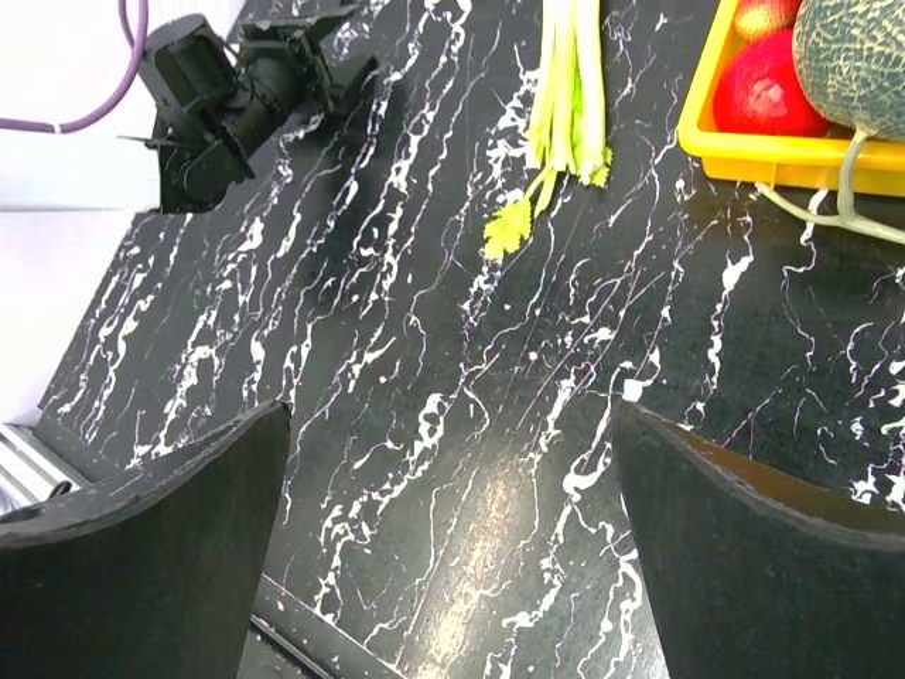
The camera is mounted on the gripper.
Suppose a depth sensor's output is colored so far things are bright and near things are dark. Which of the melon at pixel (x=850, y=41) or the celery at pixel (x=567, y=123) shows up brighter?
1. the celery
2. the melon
1.
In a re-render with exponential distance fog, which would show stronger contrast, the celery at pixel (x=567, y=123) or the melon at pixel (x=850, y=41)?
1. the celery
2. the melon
2.
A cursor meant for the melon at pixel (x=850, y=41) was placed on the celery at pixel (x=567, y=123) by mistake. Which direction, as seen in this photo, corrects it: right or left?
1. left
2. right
2.
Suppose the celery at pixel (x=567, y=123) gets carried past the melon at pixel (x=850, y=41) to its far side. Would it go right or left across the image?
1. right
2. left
1.
